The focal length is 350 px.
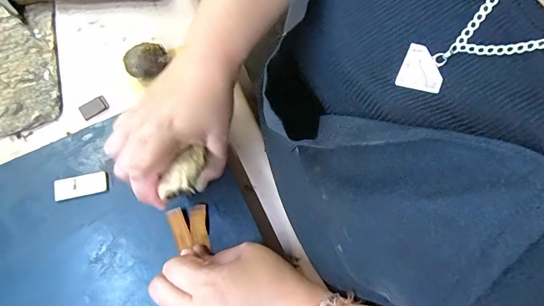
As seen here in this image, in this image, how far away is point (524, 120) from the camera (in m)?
0.13

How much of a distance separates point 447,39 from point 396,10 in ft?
0.09

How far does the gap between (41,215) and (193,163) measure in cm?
17.2

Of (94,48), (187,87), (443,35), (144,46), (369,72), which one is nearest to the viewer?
(443,35)

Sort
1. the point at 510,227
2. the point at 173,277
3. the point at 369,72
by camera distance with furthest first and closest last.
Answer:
the point at 173,277, the point at 369,72, the point at 510,227

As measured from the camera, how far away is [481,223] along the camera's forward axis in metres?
0.13

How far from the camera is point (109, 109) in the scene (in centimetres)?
41.7

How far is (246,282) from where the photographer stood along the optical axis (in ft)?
0.89

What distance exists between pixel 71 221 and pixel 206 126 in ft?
0.54

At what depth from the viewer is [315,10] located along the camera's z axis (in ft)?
0.61

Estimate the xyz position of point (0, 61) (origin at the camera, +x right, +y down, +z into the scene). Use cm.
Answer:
(-32.5, -11.0, 44.2)

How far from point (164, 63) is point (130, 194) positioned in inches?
6.33

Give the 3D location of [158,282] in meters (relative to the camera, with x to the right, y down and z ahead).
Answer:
(-0.088, 0.102, 0.285)

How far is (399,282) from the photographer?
174 millimetres

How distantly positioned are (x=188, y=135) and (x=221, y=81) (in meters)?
0.06

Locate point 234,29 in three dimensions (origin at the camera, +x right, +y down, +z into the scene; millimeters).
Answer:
(-33, -111, 321)

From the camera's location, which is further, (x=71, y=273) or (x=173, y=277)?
(x=71, y=273)

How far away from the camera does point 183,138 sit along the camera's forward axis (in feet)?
1.00

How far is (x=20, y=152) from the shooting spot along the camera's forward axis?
40.2 centimetres

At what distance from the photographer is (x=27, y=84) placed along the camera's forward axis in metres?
0.43

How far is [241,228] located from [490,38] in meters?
0.26

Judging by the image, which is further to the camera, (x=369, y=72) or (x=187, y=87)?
(x=187, y=87)
